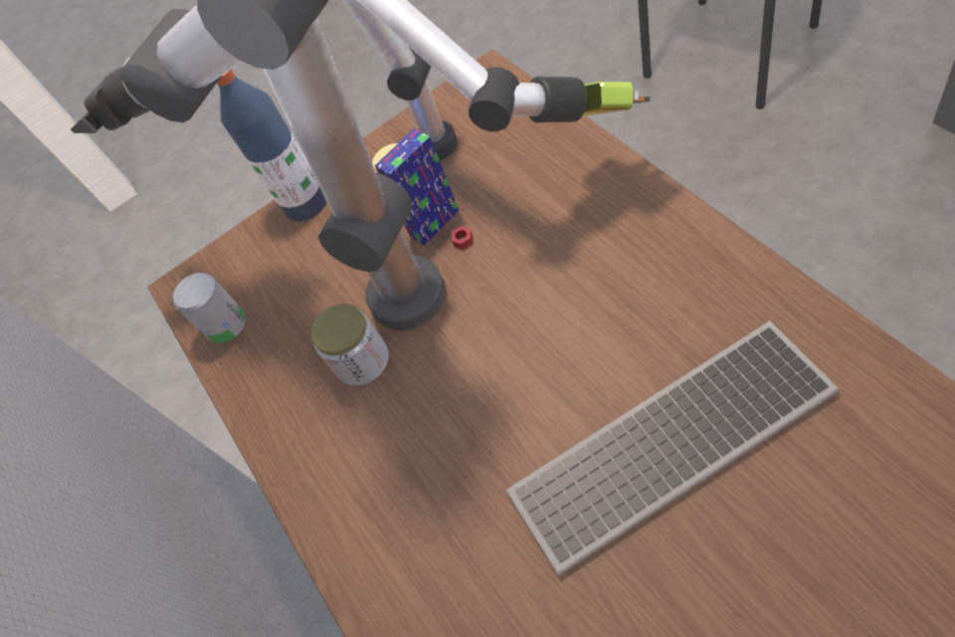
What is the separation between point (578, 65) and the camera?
2589 millimetres

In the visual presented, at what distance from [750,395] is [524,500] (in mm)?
327

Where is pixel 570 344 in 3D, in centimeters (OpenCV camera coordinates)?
(13.7, 3.9, 112.9)

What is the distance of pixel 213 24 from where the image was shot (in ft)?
2.46

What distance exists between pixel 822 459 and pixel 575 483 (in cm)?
30.9

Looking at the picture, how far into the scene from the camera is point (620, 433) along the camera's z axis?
102.1 centimetres

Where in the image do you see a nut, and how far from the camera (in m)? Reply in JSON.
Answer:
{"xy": [460, 234], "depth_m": 1.282}

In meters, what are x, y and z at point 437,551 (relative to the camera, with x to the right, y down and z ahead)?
(-0.053, 0.309, 1.012)

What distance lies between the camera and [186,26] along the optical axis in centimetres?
85.1

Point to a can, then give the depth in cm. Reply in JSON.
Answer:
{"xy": [209, 308], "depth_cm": 121.1}

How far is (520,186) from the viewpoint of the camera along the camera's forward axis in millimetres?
1316

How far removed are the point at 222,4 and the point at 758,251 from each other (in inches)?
31.67

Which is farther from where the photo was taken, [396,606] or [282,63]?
[396,606]

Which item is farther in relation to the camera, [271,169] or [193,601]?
[271,169]

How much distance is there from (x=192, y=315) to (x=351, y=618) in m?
0.53

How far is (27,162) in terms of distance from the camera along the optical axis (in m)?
3.04

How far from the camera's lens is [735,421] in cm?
99.2

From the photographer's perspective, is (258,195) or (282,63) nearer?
(282,63)

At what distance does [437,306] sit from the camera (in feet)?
3.94
